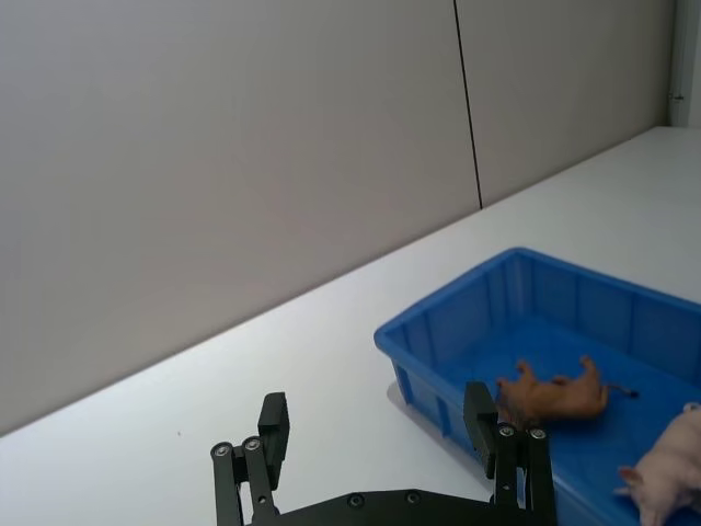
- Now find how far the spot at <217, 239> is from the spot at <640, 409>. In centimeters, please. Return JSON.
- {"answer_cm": 42.9}
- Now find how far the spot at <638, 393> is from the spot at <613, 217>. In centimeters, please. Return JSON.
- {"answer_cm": 30.9}
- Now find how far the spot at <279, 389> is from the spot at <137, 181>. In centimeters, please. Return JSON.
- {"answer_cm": 25.7}
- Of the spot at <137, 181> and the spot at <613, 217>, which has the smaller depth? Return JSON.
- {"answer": "spot at <137, 181>"}
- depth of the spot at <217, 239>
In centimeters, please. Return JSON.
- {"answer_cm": 49.8}
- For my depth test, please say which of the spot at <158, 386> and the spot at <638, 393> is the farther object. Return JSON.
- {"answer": "spot at <158, 386>"}
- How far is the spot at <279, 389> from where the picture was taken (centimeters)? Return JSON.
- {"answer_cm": 41.3}
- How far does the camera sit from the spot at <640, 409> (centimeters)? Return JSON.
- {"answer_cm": 30.4}
